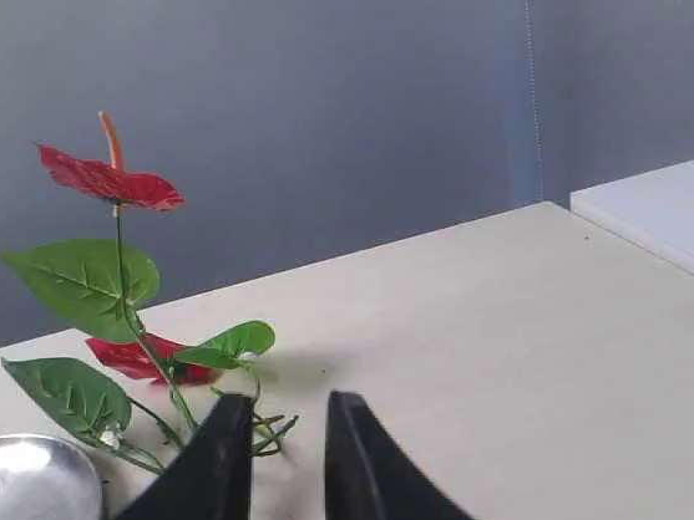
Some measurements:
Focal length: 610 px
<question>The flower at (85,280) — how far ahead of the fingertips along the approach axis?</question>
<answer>31.3 centimetres.</answer>
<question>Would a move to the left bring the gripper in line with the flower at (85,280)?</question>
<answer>Yes.</answer>
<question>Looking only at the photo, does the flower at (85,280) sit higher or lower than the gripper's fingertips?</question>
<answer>Higher.</answer>
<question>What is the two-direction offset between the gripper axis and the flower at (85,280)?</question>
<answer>Left by 14.5 centimetres, down by 8.8 centimetres.</answer>
